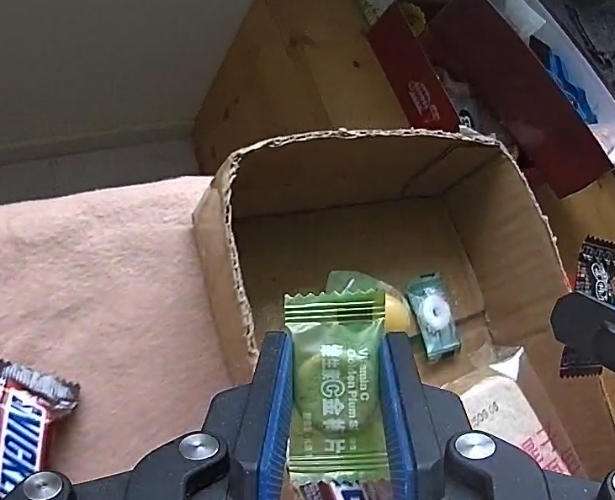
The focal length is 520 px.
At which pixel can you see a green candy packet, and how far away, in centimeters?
(334, 388), 11.5 centimeters

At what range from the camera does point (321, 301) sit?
0.126 m

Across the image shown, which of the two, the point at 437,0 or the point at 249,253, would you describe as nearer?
the point at 249,253

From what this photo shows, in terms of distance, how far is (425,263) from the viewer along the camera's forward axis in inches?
11.21

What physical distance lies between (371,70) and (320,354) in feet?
2.169

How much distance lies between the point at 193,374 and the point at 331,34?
61.6 cm

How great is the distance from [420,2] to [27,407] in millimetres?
714

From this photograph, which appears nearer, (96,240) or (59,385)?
(59,385)

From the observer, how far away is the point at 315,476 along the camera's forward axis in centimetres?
11.2

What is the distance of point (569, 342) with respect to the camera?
15.7 cm

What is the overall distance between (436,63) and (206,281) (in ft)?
1.896

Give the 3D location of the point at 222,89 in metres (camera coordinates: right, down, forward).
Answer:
(-0.152, -0.280, 0.873)

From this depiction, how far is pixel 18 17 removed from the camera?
1.828 feet

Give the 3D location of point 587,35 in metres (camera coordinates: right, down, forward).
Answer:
(0.484, -0.367, 0.748)

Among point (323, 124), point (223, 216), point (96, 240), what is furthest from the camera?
point (323, 124)

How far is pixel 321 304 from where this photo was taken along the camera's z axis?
0.126 meters

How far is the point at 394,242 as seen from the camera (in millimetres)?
281

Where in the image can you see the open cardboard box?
(225, 236)

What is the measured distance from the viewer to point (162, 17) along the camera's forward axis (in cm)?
68.5
